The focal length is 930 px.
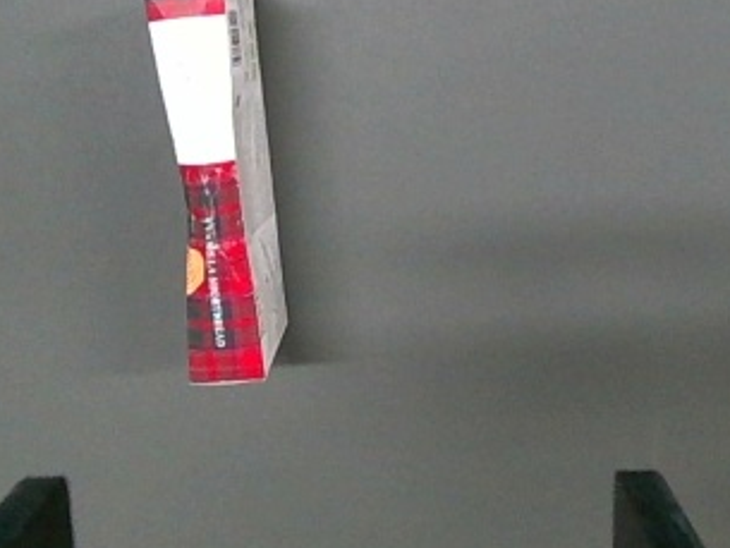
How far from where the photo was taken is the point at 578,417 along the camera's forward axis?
1.865 ft

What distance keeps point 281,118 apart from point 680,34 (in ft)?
0.75

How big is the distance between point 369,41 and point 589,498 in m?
0.32

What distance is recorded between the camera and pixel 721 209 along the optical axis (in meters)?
0.53

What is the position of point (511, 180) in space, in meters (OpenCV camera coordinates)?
(0.083, -0.054, 0.525)

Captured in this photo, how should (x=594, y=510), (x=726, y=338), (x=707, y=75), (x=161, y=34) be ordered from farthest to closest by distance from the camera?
(x=594, y=510) → (x=726, y=338) → (x=707, y=75) → (x=161, y=34)

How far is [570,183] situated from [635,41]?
0.09 m

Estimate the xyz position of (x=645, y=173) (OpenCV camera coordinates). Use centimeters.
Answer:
(16.0, -5.7, 52.0)

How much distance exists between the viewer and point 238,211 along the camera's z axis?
18.19 inches

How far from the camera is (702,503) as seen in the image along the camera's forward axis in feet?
2.01

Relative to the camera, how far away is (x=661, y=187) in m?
0.52

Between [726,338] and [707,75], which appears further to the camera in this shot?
[726,338]

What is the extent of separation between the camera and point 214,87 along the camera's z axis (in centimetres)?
42.8

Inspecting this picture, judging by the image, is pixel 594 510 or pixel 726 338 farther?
pixel 594 510

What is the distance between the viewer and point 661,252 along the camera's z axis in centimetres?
53.4

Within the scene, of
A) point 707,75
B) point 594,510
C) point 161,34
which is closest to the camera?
point 161,34

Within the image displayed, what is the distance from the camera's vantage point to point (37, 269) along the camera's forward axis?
553mm

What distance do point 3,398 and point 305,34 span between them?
286mm

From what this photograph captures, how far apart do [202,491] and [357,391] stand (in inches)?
4.63

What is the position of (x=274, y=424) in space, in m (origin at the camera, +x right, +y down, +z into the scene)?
(-0.054, 0.090, 0.575)

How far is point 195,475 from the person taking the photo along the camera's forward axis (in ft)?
1.93

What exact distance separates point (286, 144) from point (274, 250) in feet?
0.20

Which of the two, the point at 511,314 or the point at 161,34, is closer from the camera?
the point at 161,34
